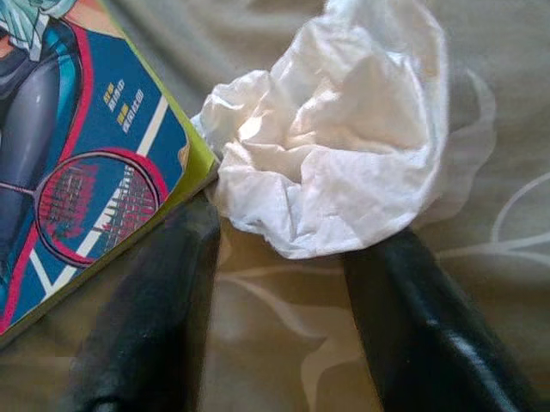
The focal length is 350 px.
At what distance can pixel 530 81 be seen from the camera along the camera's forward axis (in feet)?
0.368

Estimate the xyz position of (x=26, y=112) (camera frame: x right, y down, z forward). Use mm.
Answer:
(-91, -34, 124)

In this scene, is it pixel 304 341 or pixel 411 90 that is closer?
pixel 411 90

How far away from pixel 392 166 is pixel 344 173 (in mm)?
11

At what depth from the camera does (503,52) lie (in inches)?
4.49

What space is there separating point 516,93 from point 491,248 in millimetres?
52

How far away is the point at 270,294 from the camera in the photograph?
11.9cm

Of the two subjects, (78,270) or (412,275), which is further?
(78,270)

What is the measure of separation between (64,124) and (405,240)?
118mm

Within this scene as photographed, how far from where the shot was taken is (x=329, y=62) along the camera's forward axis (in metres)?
0.089

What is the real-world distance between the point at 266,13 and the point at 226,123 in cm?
5.1

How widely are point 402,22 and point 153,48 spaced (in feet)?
0.302

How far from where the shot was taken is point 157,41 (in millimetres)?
132

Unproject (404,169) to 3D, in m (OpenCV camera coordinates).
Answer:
(0.028, -0.007, 0.075)

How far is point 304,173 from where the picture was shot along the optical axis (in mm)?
90

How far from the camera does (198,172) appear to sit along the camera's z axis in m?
0.109

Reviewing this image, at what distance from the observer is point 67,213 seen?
117 millimetres

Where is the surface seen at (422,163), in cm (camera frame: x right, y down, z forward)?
(3.2, -0.9, 7.3)

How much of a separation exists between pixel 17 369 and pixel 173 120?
0.114m

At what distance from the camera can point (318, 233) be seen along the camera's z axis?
0.080m

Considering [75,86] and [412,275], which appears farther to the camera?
[75,86]
